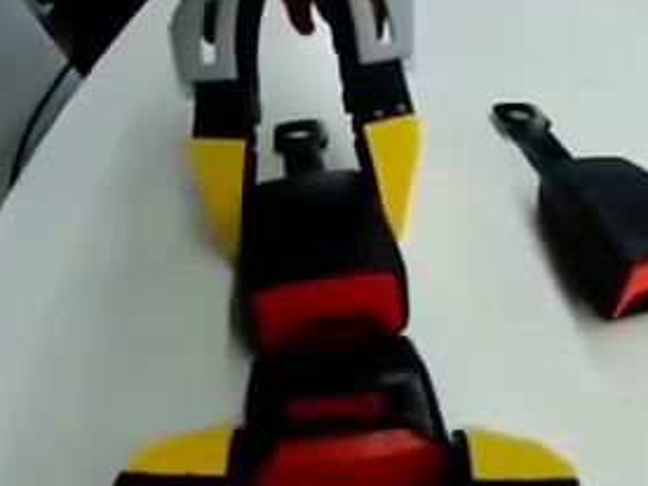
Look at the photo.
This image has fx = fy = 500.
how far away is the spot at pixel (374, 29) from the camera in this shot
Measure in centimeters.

Around 17.5 centimeters.

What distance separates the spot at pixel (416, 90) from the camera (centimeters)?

Around 29.6 centimeters.

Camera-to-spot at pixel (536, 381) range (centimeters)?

Around 14.1 centimeters.

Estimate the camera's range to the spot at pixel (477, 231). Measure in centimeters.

Around 19.5 centimeters.

